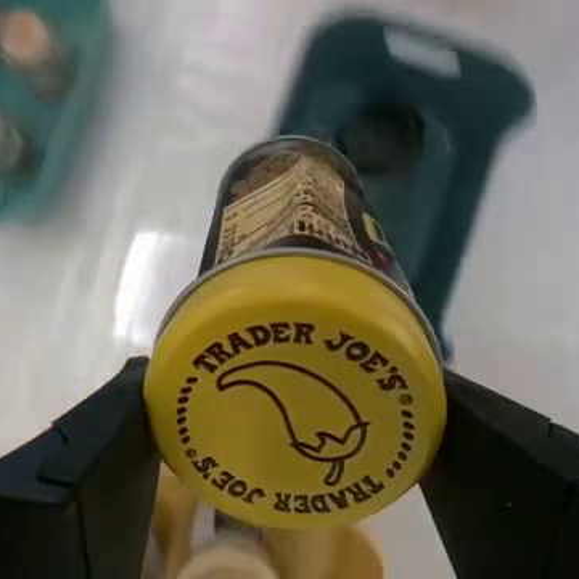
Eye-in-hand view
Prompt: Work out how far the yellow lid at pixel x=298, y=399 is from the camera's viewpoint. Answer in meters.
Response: 0.078

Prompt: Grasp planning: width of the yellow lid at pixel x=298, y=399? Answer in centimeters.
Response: 4.5

